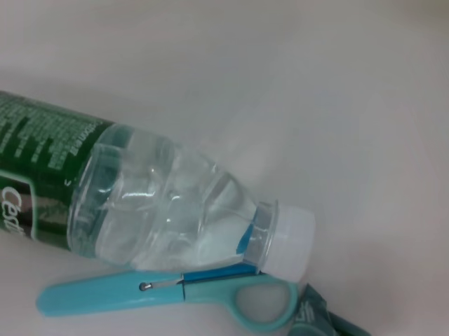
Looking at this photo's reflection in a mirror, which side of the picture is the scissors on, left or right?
Right
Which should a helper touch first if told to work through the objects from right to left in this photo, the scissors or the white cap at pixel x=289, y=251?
The white cap
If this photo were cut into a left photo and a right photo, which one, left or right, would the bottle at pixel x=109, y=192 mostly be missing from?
Right
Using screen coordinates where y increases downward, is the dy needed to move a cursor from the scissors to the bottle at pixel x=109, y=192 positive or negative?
Negative
